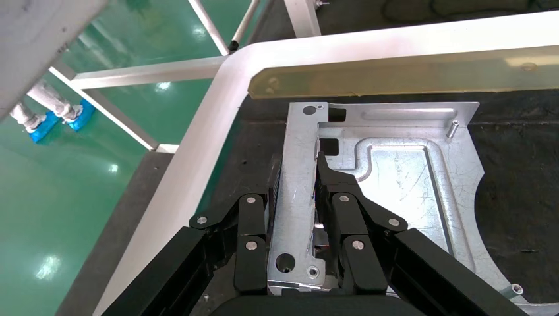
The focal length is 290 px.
Depth to point x=39, y=289, please. Use centimetres. Answer: 120.5 cm.
I'd like to know which is nearer the camera: the plate at x=408, y=178 or point x=474, y=73. Answer: The plate at x=408, y=178.
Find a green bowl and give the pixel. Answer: The camera can't see the green bowl from here.
Please tell me the depth of point x=122, y=209 as seen from the camera. Use centimetres. Answer: 86.8 cm.
At which pixel can you see a tan strip, and how far away, in centimetres? Answer: x=395, y=72, 23.2 cm
